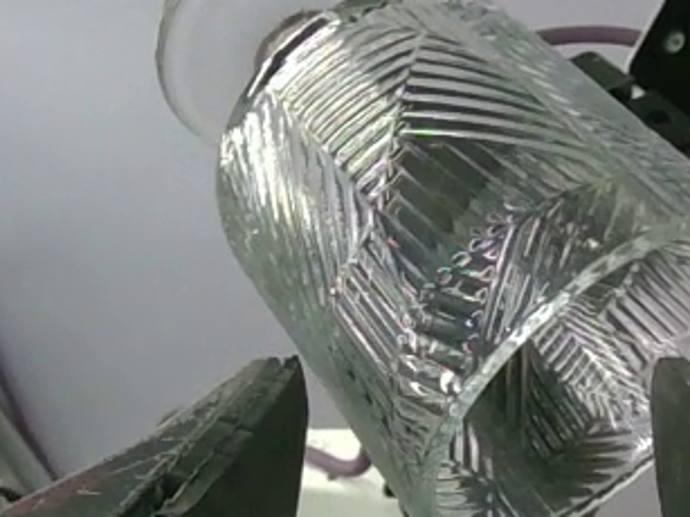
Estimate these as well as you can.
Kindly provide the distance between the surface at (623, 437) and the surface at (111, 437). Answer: 678 mm
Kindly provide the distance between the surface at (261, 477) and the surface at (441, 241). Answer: 86 mm
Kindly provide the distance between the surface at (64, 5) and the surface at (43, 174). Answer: 132 mm
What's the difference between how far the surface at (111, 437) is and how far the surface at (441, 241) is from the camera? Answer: 637 mm
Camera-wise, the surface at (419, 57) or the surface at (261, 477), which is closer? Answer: The surface at (261, 477)
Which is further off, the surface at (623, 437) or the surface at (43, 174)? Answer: The surface at (43, 174)
